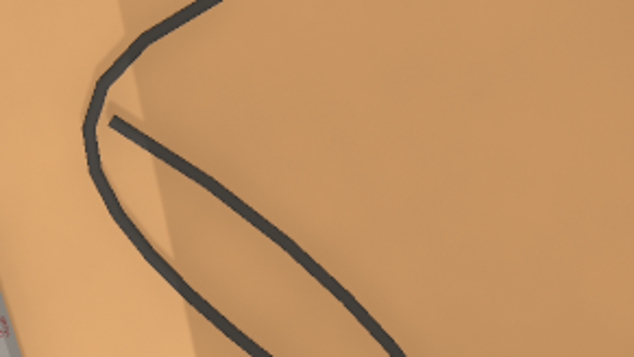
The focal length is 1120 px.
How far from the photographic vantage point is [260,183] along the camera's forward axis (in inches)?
14.46

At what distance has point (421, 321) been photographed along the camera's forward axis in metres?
0.375

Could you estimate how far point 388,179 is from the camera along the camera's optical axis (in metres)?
0.368

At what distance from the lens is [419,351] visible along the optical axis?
37.6cm

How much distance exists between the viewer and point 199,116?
0.364 meters

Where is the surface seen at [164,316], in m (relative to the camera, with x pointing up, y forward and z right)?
(-0.047, 0.372, -0.051)

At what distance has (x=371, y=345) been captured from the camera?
375 mm

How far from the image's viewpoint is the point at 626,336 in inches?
14.85

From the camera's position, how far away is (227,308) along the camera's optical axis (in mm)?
372

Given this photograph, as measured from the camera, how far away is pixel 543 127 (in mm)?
367
